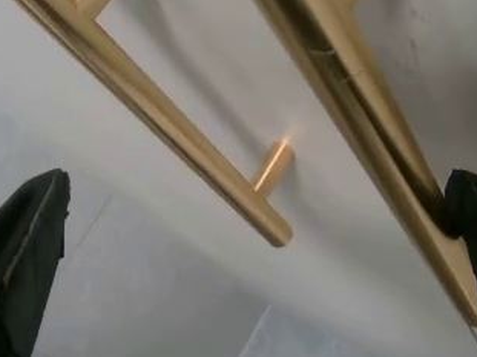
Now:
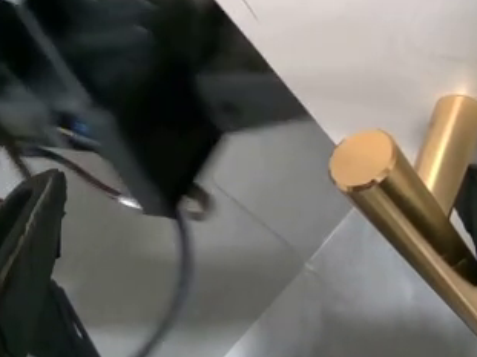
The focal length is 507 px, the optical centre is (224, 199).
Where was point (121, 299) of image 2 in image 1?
out of view
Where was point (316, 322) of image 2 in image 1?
out of view
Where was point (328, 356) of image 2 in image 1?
out of view
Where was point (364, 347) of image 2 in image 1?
out of view
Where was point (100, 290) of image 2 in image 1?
out of view
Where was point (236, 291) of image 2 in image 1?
out of view
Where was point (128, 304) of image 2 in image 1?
out of view
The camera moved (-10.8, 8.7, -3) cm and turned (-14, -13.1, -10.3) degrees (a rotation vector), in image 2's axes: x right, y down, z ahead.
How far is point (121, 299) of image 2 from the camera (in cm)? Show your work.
In image 1: out of view, so can't triangulate
Estimated depth: about 76.7 cm
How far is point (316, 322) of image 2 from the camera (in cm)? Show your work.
In image 1: out of view, so can't triangulate
Estimated depth: about 87.7 cm
